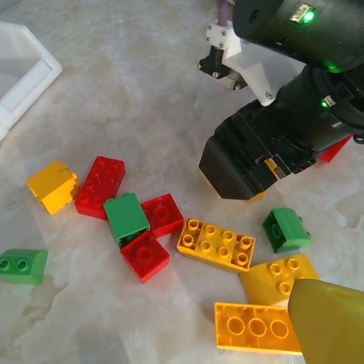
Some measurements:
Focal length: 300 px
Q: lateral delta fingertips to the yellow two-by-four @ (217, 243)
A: It comes to 6.8cm right.
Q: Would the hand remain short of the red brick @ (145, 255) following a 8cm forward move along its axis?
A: yes
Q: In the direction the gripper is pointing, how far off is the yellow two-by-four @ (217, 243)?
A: 14.5cm along the approach axis.
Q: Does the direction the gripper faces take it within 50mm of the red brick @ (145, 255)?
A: no
